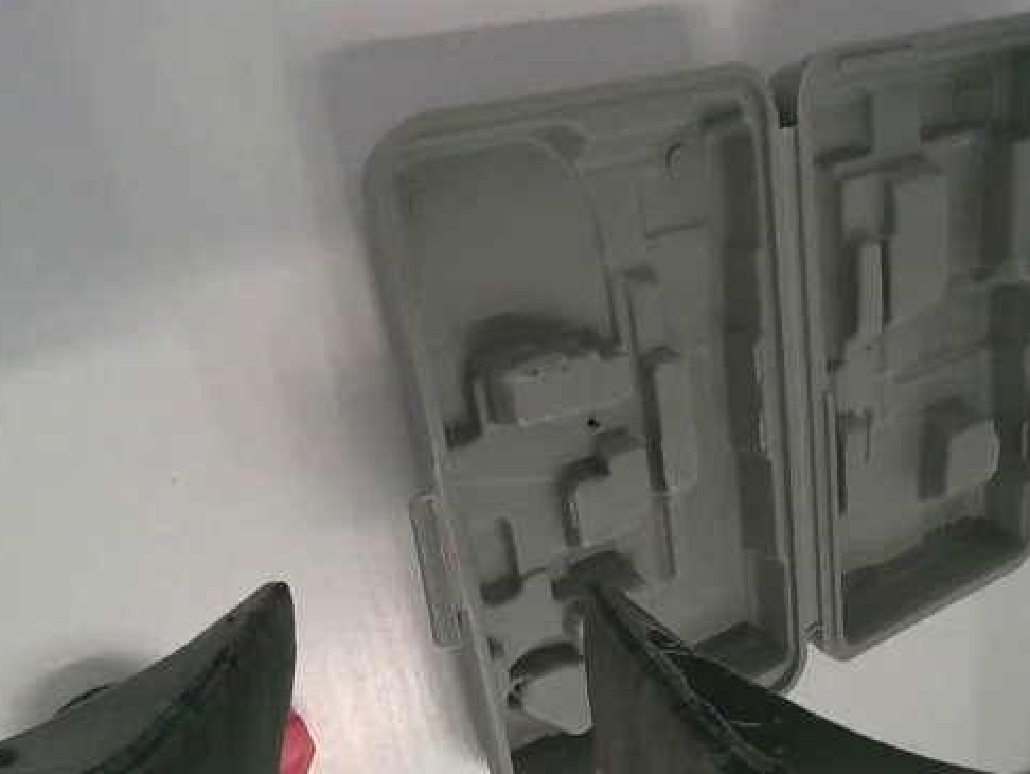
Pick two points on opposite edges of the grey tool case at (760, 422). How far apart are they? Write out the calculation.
Real size ≈ 19.3 cm
Edge pixels: (703, 73), (801, 667)
Apparent size = √((801 - 703)² + (667 - 73)²) = 602 px
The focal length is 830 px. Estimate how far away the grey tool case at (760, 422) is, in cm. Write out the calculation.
Distance = focal length × real size / apparent size = 830 × 19.3 / 602 = 26.6 cm
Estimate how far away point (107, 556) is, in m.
0.200
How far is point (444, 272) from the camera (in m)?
0.215
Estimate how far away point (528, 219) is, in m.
0.222
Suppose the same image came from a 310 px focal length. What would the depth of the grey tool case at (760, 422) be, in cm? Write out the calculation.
Distance = focal length × real size / apparent size = 310 × 19.3 / 602 = 9.9 cm
